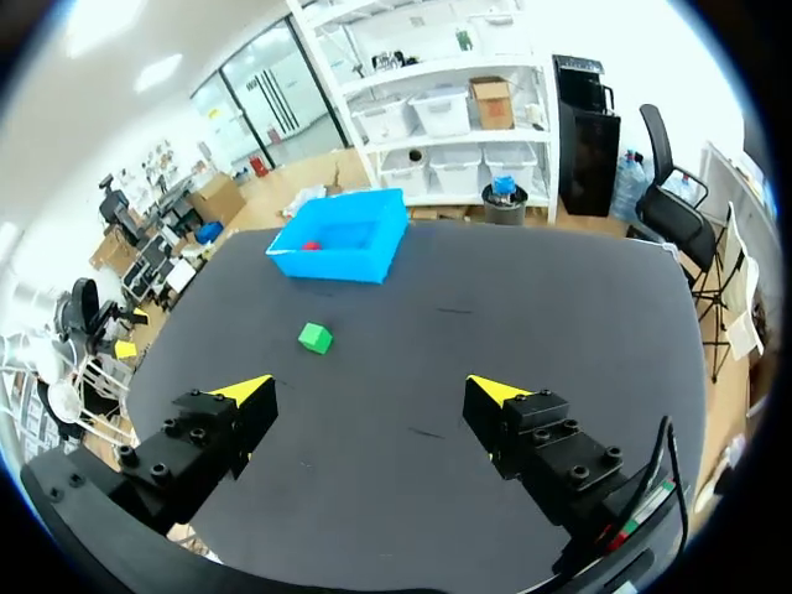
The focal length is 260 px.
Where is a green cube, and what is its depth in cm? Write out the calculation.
Position in the image: (314, 337)
Edge pixels: (301, 331), (329, 344)
Span in pixels = √((329 - 301)² + (344 - 331)²) = 31 px
Real span ≈ 4.4 cm
Distance = focal length × real span / span in pixels = 260 × 4.4 / 31 = 36.9 cm
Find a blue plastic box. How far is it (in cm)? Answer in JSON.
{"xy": [359, 228], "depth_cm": 52.0}
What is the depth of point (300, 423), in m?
0.296
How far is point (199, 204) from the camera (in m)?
2.820
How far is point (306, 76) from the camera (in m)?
2.541
